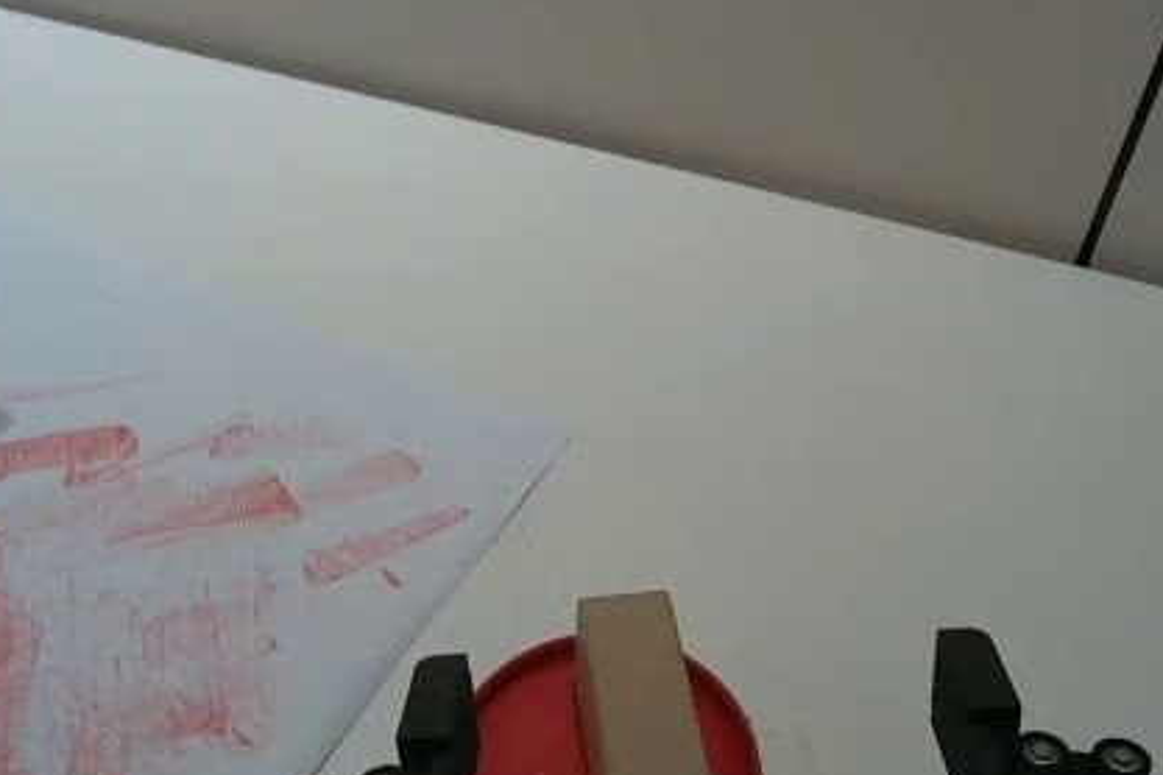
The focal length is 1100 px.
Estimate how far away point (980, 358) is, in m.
0.346
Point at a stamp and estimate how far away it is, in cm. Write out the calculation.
Position in the image: (640, 737)
Edge pixels: (591, 746), (698, 729)
Apparent size = √((698 − 591)² + (746 − 729)²) = 108 px
Physical size ≈ 1.8 cm
Depth = focal length × physical size / apparent size = 1100 × 1.8 / 108 = 18.3 cm
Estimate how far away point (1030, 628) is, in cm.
27.0
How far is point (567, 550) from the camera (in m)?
0.271
